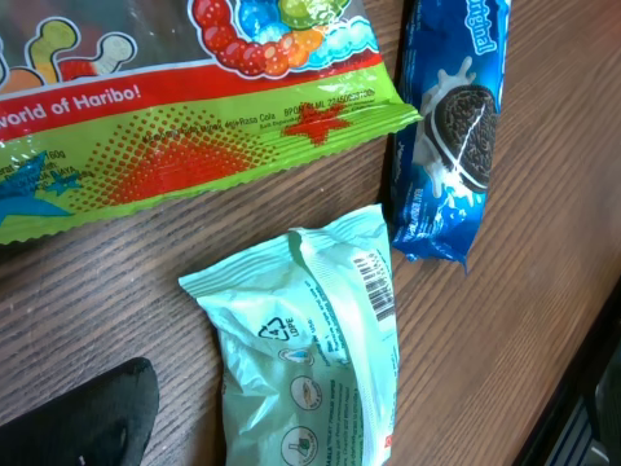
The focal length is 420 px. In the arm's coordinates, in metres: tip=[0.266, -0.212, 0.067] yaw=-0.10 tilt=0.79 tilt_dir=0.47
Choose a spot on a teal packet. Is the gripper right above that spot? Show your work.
Teal packet: pixel (295, 298)
Going straight down, the gripper lands at: (278, 338)
Offset right in the image ≈ 0.004 m
Offset up in the image ≈ 0.012 m
Image right, in the arm's axes = (cos(yaw), sin(yaw)) = (cos(-0.10), sin(-0.10)) = (0.995, -0.100)
Image up, in the arm's axes = (-sin(yaw), cos(yaw)) = (0.100, 0.995)
Move = offset right * image right + offset up * image up = 0.004 * (0.995, -0.100) + 0.012 * (0.100, 0.995) = (0.005, 0.012) m
Goal = tip + move = (0.266, -0.212) + (0.005, 0.012) = (0.271, -0.200) m
Length of the move = sqrt(0.005^2 + 0.012^2) = 0.013 m
Lined up (within 0.02 m)? 0.013 < 0.02, so yes
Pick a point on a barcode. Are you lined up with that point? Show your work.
Barcode: pixel (369, 264)
Going straight down, the gripper lands at: (278, 338)
Offset right in the image ≈ 0.039 m
Offset up in the image ≈ 0.019 m
Image right, in the arm's axes = (cos(yaw), sin(yaw)) = (cos(-0.10), sin(-0.10)) = (0.995, -0.100)
Image up, in the arm's axes = (-sin(yaw), cos(yaw)) = (0.100, 0.995)
Move = offset right * image right + offset up * image up = 0.039 * (0.995, -0.100) + 0.019 * (0.100, 0.995) = (0.041, 0.015) m
Goal = tip + move = (0.266, -0.212) + (0.041, 0.015) = (0.307, -0.197) m
Length of the move = sqrt(0.041^2 + 0.015^2) = 0.044 m
Lined up (within 0.02 m)? 0.044 >= 0.02, so no
